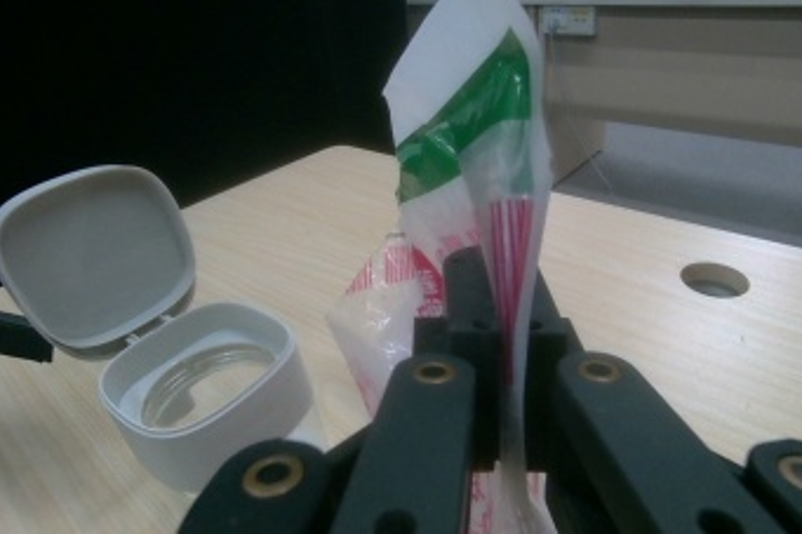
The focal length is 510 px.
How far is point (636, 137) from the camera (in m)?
2.313
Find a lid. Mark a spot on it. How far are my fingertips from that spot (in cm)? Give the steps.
Where the fingertips would meet: pixel (476, 281), depth ≈ 11.2 cm
Lid: pixel (90, 245), depth ≈ 22.5 cm
Forward = object depth - fingertip depth = 22.5 - 11.2 = 11.3 cm
Right of the fingertips ≈ -16.2 cm
Down from the fingertips ≈ -0.9 cm
Straight-line distance = sqrt(forward^2 + right^2 + down^2) = sqrt(11.3^2 + (-16.2)^2 + (-0.9)^2) = 19.8 cm
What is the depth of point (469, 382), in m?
0.068
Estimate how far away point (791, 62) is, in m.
1.283
